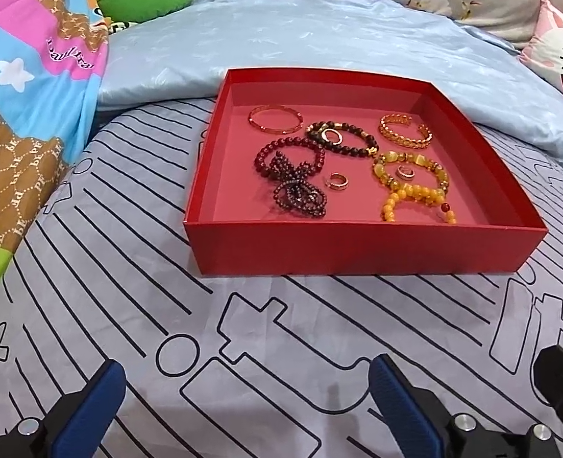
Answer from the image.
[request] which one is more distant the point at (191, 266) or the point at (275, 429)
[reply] The point at (191, 266).
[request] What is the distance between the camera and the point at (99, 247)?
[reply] 8.2 inches.
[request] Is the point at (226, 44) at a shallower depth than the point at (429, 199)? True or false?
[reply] False.
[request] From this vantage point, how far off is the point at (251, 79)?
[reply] 12.7 inches.
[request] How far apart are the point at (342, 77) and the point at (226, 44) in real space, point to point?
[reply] 8.3 inches.
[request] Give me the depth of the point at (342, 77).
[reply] 12.8 inches.
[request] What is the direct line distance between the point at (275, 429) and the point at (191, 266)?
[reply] 4.5 inches.
